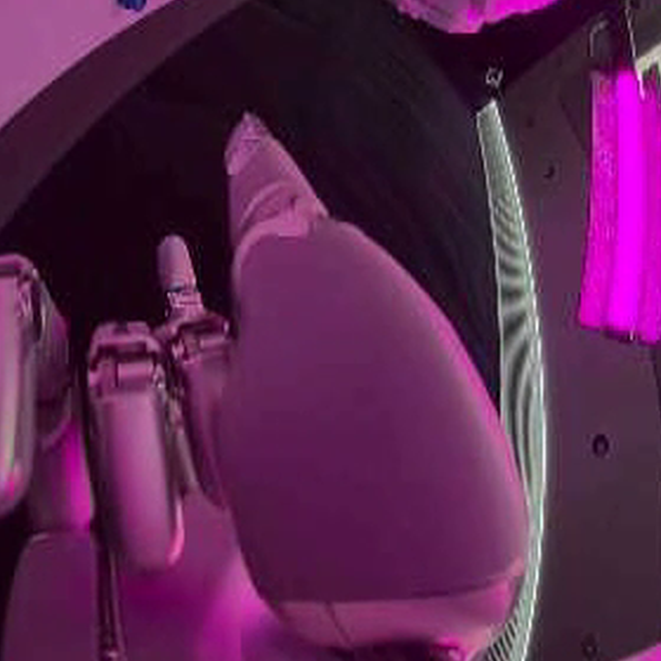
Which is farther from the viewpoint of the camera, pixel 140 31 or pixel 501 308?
pixel 501 308

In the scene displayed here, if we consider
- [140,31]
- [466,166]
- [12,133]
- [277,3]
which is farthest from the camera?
[466,166]

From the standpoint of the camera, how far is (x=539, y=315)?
5.094ft

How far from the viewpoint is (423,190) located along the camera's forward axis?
57.51 inches

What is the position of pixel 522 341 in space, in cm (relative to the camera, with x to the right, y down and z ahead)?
(103.3, 6.3, 157.3)

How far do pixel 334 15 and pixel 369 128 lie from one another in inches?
25.28

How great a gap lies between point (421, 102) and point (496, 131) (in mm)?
1038

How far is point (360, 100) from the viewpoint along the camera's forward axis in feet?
4.183

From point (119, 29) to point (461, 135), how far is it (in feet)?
7.965

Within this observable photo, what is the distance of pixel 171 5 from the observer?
0.262 meters

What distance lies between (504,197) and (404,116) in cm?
97.4

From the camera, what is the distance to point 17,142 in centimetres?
15.4

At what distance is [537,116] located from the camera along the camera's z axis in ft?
6.614

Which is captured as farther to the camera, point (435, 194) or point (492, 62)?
point (492, 62)

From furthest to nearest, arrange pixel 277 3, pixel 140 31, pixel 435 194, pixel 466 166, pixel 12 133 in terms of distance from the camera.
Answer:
1. pixel 466 166
2. pixel 435 194
3. pixel 277 3
4. pixel 140 31
5. pixel 12 133

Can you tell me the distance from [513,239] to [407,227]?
1.024 meters

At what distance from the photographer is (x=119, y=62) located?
0.788 ft

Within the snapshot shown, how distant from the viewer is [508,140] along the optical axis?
85.44 inches

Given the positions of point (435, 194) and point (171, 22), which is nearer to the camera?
point (171, 22)

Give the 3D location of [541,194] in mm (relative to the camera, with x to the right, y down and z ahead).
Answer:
(1401, -654, 1784)

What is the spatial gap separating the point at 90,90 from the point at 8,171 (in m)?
0.113

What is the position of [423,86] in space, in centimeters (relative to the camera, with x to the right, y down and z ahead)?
(68.0, -128.5, 187.1)

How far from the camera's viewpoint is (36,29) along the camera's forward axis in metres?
0.104
